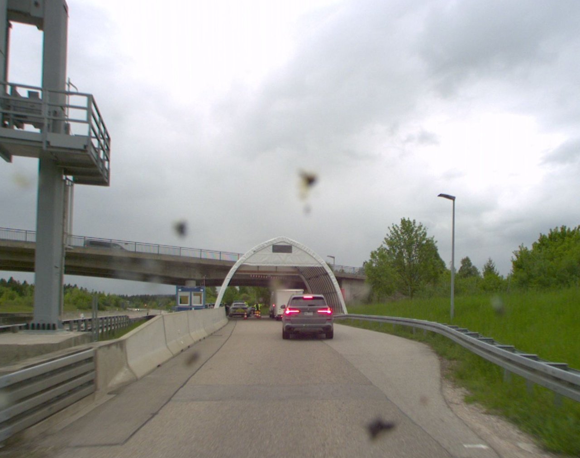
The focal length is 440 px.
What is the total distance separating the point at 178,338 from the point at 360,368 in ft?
20.2

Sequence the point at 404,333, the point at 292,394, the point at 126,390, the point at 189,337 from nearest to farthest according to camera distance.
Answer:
the point at 292,394 < the point at 126,390 < the point at 189,337 < the point at 404,333

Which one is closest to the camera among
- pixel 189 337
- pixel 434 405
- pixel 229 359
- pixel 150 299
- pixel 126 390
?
pixel 434 405

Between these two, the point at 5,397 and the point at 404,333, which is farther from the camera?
the point at 404,333

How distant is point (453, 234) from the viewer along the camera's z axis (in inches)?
818

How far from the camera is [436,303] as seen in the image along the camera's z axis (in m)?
24.2

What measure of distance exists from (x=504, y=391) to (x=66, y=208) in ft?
36.3

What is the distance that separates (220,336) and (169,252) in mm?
31534

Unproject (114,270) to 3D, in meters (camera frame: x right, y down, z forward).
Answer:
(-18.82, 4.53, 47.17)

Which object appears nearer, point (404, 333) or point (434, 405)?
point (434, 405)

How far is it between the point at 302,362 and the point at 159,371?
336cm

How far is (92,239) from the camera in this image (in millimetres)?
44336

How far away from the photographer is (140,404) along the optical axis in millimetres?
6304

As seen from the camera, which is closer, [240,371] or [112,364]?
[112,364]

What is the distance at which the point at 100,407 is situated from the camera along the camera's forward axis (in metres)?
6.10

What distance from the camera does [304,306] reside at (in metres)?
15.9

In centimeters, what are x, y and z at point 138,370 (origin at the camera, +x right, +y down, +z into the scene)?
(-301, 277, 842)

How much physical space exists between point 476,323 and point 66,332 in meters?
14.0

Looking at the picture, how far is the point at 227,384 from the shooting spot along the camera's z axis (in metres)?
7.73

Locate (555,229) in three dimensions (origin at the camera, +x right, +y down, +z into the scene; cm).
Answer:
(1975, 16, 3276)

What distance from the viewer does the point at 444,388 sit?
7.39 meters

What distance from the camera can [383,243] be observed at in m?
51.3

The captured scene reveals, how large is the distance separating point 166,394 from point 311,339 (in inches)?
405
